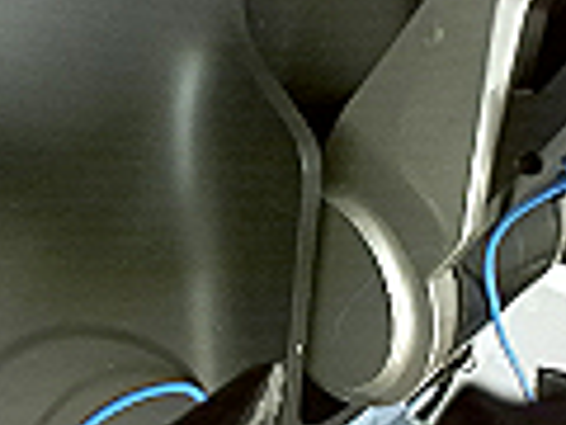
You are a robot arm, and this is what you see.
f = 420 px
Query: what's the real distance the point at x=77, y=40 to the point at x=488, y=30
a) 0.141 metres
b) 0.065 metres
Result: a
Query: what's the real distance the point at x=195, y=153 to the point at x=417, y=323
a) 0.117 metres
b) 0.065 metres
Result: a
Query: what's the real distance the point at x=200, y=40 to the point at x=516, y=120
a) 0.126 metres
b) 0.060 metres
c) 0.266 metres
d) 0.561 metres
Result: a
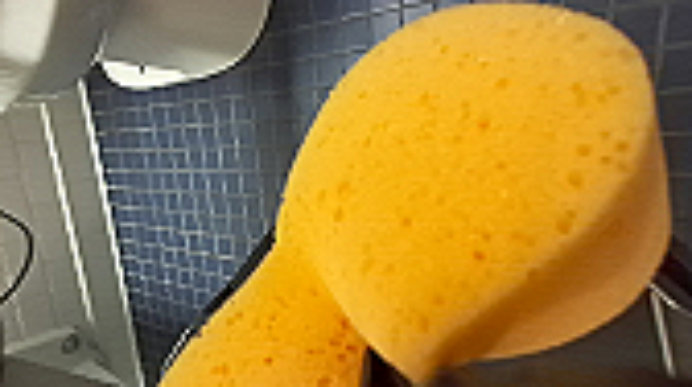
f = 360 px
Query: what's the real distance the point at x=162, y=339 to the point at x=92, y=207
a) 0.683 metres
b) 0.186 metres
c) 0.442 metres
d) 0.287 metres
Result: c
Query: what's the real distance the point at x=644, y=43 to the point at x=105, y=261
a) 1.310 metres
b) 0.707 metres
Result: a
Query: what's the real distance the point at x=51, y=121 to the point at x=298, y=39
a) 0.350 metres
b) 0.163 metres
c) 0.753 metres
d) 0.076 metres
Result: c
